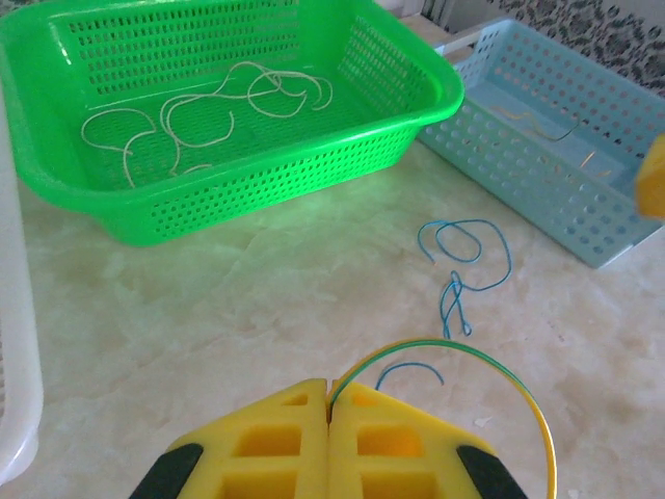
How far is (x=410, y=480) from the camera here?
60 mm

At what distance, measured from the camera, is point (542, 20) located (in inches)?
24.20

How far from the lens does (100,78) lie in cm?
41.2

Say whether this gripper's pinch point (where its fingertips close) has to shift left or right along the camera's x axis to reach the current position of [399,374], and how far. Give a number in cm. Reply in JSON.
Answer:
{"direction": "right", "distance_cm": 5.5}

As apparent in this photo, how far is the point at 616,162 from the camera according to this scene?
1.649 feet

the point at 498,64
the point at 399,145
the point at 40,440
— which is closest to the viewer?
the point at 40,440

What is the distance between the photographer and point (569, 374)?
1.077ft

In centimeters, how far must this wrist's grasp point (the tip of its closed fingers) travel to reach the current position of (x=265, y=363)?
21.6

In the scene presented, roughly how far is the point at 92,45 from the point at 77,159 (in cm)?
12.3

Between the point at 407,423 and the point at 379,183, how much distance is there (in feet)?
1.223

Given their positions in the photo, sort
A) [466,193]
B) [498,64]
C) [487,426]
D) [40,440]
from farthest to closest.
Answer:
1. [498,64]
2. [466,193]
3. [487,426]
4. [40,440]

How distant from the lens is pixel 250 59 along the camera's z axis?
484 millimetres

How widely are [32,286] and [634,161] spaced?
64.1 centimetres

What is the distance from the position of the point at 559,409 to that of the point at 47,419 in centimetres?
36.2

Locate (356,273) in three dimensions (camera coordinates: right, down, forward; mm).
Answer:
(27, 18, 357)

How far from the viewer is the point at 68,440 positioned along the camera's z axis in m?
0.254

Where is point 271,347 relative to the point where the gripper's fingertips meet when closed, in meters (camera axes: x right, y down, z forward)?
(-0.041, 0.037, 0.214)

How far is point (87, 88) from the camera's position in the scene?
40.9cm

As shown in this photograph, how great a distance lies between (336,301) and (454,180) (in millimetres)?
209

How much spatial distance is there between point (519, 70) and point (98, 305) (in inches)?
22.25

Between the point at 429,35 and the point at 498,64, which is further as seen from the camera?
the point at 429,35

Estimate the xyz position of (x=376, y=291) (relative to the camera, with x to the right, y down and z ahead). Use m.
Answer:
(0.044, 0.033, 0.350)

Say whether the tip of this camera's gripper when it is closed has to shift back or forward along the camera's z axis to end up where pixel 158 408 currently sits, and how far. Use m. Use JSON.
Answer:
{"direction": "forward", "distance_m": 0.179}

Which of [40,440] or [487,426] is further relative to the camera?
[487,426]

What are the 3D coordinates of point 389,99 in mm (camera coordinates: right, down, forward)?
(71, -171, 455)

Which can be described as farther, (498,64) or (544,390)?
(498,64)

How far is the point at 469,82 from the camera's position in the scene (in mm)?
552
